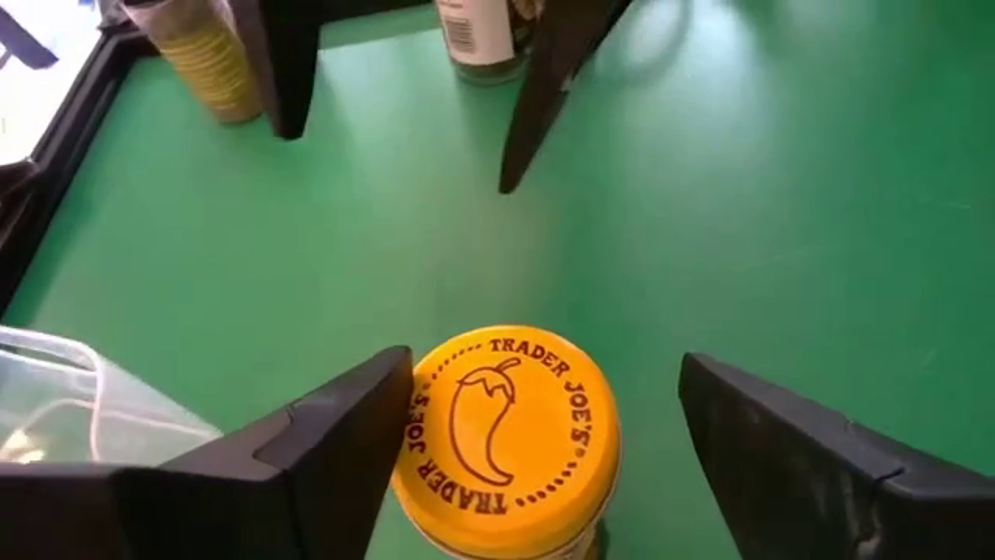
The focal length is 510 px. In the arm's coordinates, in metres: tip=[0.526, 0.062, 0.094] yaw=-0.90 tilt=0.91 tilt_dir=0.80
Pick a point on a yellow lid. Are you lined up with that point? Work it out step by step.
Yellow lid: pixel (509, 451)
Where the gripper would land if it went straight down: (548, 373)
Offset right in the image ≈ -0.007 m
Offset up in the image ≈ -0.019 m
Image right, in the arm's axes = (cos(yaw), sin(yaw)) = (cos(-0.90), sin(-0.90)) = (0.622, -0.783)
Image up, in the arm's axes = (-sin(yaw), cos(yaw)) = (0.783, 0.622)
Move = offset right · image right + offset up · image up = -0.007 · (0.622, -0.783) + (-0.019) · (0.783, 0.622) = (-0.019, -0.006) m
New position = tip + move = (0.526, 0.062) + (-0.019, -0.006) = (0.507, 0.056) m
Distance to move = √((-0.019)² + (-0.006)²) = 0.01992 m
Lined up (within 0.02 m)? 0.01992 < 0.02, so yes
